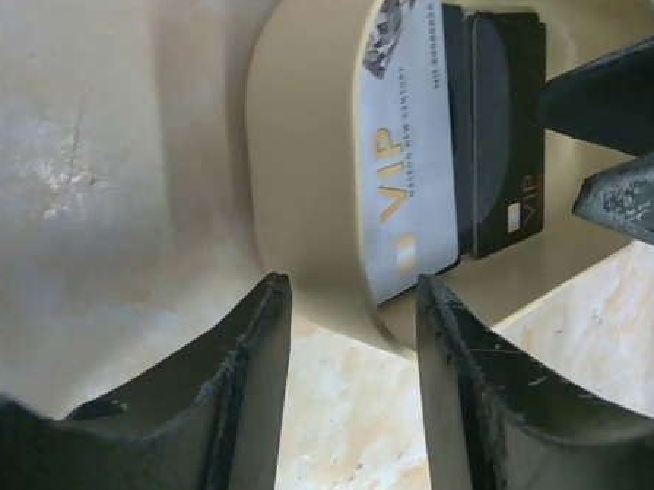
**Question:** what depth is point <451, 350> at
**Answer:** 99 millimeters.

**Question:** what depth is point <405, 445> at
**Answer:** 230 millimeters.

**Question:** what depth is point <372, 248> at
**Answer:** 178 millimeters.

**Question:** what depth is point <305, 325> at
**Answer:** 186 millimeters.

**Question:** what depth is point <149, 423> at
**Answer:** 68 millimeters.

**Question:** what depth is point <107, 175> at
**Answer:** 137 millimeters.

